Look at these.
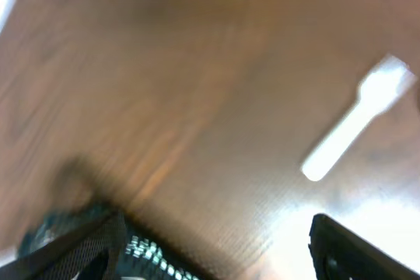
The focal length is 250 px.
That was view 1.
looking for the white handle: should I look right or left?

Right

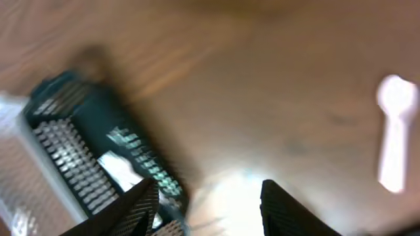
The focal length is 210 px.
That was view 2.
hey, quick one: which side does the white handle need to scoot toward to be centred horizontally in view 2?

Left

